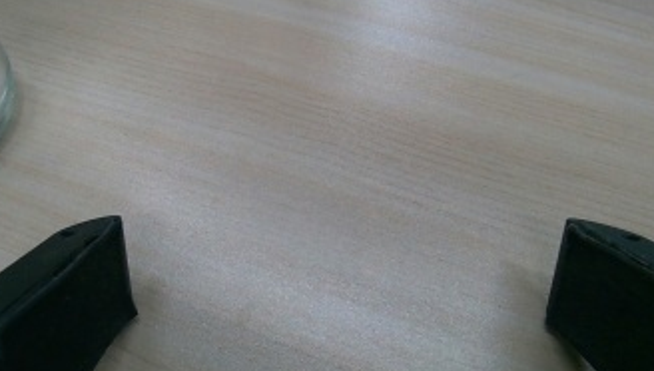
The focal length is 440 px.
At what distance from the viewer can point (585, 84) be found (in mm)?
144

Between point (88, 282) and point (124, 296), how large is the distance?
0.015 metres

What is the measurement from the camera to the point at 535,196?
0.404ft

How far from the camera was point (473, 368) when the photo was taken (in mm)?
101

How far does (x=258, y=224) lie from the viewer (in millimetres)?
114

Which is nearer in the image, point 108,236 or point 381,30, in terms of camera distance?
point 108,236

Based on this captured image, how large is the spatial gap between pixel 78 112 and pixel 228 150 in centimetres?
4.9

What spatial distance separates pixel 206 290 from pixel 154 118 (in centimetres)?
5.6

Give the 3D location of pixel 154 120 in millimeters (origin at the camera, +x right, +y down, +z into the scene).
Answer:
(-52, -19, 128)

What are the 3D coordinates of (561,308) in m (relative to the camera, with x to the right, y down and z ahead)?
(0.046, 0.024, 0.088)

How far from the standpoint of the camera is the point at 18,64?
13.5cm

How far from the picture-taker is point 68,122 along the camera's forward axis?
12.5 centimetres

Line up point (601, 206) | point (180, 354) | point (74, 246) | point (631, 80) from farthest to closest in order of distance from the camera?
point (631, 80), point (601, 206), point (180, 354), point (74, 246)

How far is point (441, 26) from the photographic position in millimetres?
153

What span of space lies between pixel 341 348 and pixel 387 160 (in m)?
0.054

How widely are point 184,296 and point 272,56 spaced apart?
0.082 m

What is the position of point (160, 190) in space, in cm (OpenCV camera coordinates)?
(-4.6, 0.1, 11.7)

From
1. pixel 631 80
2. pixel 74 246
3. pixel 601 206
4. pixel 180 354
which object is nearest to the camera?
pixel 74 246

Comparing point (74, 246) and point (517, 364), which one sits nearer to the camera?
point (74, 246)

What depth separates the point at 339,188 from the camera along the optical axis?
0.121m

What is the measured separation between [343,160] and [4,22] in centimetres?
12.8

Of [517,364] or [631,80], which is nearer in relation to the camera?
[517,364]

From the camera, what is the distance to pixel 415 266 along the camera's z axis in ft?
0.366
